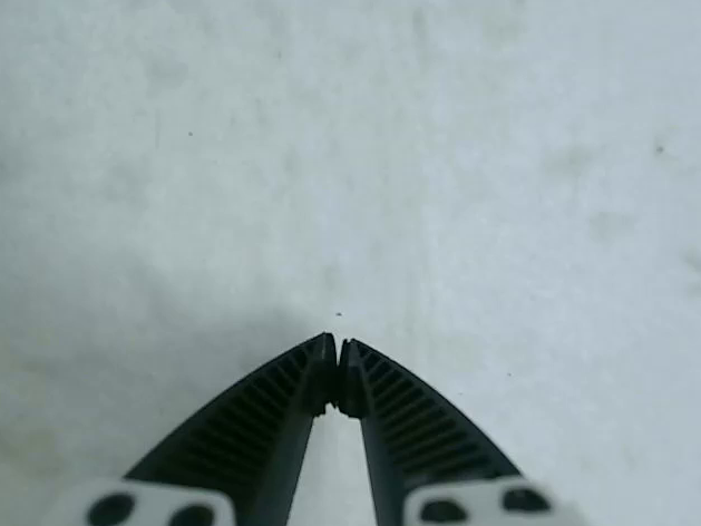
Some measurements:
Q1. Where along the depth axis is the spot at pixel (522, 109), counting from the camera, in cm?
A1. roughly 15.7 centimeters

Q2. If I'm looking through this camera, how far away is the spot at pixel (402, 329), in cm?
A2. roughly 14.5 centimeters

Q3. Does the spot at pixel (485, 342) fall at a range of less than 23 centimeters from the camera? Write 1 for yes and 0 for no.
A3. 1

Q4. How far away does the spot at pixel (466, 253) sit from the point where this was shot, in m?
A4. roughly 0.150 meters

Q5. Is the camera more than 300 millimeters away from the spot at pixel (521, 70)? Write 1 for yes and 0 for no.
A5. 0

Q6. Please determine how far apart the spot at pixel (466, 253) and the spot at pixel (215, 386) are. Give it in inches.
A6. roughly 3.2 inches

